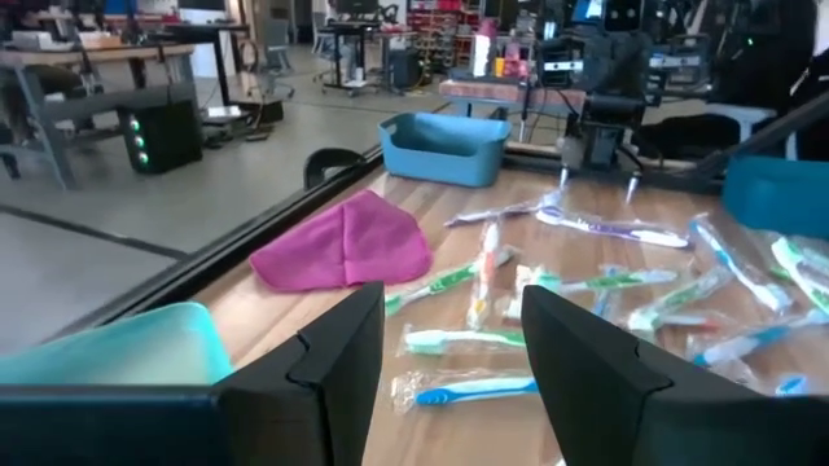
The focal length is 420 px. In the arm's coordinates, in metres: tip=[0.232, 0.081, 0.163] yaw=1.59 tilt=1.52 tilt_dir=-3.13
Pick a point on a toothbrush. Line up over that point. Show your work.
Toothbrush: at (501, 387)
Spot straight below the gripper: below the picture
Gap right in the picture ≈ 0.050 m
Gap up in the picture ≈ 0.137 m
Picture right, in the arm's axes = (cos(yaw), sin(yaw)) = (cos(1.59), sin(1.59)) = (-0.019, 1.000)
Picture up, in the arm's axes = (-sin(yaw), cos(yaw)) = (-1.000, -0.019)
Move = gap right × picture right + gap up × picture up = 0.050 × (-0.019, 1.000) + 0.137 × (-1.000, -0.019) = (-0.138, 0.047) m
Goal = tip + move = (0.232, 0.081) + (-0.138, 0.047) = (0.094, 0.128) m
Length of the move = √((-0.138)² + 0.047²) = 0.146 m
Lined up before the move (within 0.02 m)? 0.146 ≥ 0.02, so no
